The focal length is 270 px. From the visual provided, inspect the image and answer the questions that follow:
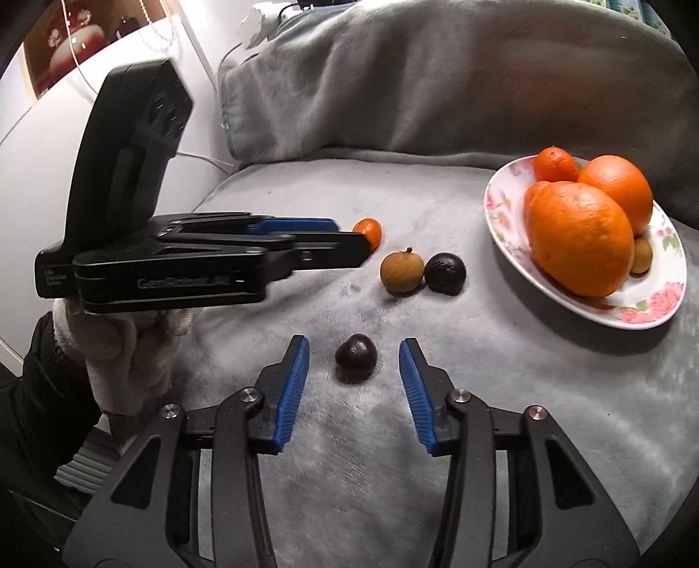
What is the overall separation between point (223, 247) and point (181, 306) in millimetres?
26

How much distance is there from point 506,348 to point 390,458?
8.4 cm

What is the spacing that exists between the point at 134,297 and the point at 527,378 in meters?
0.18

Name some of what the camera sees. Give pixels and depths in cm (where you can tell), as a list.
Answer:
- small brown fruit [642, 256]
- grey blanket [568, 393]: 9.5 cm
- dark sleeve [39, 414]
- pale glove [127, 349]: 9.9 cm

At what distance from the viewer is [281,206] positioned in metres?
0.31

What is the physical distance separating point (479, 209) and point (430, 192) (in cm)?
5.2

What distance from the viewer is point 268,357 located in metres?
0.17

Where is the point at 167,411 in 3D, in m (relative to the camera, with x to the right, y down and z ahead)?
(-0.058, 0.043, 0.062)

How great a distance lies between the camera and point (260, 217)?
0.539 ft

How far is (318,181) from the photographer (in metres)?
0.32

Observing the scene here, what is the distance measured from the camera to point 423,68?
200mm

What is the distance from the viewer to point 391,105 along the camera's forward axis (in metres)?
0.26

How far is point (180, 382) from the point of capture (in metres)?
0.17

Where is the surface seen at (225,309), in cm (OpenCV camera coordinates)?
(-11.1, 3.0, 21.8)

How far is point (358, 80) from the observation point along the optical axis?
23.7cm

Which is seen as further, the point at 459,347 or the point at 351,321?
the point at 351,321

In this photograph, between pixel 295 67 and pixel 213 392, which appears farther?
pixel 295 67

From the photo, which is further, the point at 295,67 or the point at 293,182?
the point at 293,182
